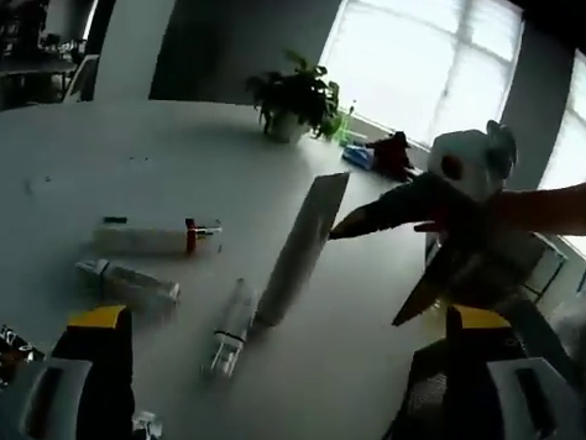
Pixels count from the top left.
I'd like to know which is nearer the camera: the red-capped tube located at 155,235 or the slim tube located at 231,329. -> slim tube
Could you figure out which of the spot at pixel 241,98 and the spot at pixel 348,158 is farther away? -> spot at pixel 241,98
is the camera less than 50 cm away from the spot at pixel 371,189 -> No.
